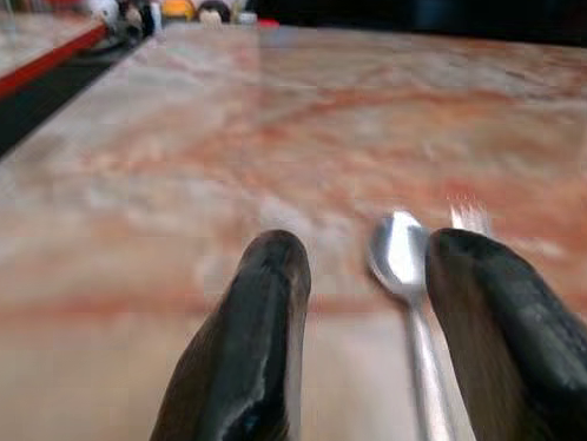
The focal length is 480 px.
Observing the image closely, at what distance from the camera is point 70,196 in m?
0.33

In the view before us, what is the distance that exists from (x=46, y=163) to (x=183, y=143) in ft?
0.34

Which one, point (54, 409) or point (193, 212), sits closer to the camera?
point (54, 409)

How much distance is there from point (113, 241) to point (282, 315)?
0.791ft

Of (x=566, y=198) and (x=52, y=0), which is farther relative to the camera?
(x=52, y=0)

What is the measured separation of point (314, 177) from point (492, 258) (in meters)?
0.29

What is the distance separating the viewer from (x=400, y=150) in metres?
0.41

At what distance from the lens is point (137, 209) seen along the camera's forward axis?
314 mm

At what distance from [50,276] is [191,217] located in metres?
0.09

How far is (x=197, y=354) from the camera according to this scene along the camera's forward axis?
0.07m

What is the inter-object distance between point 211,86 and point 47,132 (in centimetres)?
19.0

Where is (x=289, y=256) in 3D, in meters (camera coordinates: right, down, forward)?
(-0.001, 0.006, 0.084)

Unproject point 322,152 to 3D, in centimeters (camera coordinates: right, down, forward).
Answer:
(2.4, -5.8, 39.8)

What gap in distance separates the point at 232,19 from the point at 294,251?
141.8cm

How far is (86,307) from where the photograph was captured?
0.24m

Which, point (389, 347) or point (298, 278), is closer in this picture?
point (298, 278)

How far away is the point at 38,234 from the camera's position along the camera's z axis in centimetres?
28.8

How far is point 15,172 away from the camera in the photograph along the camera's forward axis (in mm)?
351

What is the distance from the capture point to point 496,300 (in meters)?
0.07

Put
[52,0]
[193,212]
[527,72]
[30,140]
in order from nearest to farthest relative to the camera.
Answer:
[193,212], [30,140], [527,72], [52,0]

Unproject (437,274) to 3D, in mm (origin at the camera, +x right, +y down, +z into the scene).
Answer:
(29, 11, 95)

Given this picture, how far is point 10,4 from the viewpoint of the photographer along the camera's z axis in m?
1.16

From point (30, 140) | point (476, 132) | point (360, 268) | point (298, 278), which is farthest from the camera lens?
point (476, 132)
